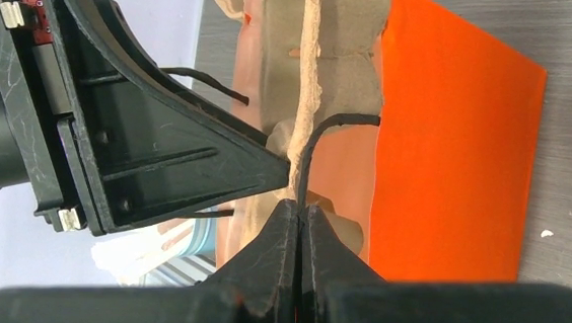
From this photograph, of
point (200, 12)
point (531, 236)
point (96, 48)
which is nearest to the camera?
point (96, 48)

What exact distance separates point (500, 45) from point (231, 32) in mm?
475

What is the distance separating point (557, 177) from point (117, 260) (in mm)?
459

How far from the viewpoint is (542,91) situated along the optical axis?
0.385 m

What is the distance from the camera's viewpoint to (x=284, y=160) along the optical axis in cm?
20.0

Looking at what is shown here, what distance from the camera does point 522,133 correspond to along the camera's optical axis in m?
0.368

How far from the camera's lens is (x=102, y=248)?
0.514 metres

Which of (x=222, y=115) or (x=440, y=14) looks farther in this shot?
(x=440, y=14)

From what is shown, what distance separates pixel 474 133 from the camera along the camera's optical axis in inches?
12.14

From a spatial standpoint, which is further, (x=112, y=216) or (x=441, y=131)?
(x=441, y=131)

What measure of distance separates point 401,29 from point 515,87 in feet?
0.561

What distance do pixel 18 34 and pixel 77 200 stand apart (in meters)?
0.067

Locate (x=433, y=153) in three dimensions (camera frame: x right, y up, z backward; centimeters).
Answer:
(9.3, 0.5, -27.3)

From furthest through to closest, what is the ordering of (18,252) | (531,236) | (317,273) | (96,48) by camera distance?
(18,252) > (531,236) > (96,48) > (317,273)

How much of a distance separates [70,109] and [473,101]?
0.250 m

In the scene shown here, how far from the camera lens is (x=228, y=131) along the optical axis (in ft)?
0.629

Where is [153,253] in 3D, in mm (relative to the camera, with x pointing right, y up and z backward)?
(-144, -101, -487)

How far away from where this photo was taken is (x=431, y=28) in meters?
0.254

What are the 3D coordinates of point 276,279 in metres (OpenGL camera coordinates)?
(-0.002, -0.022, -0.082)

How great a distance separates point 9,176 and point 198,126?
0.083 meters

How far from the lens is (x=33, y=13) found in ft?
0.557

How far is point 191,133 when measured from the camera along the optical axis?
0.624 ft
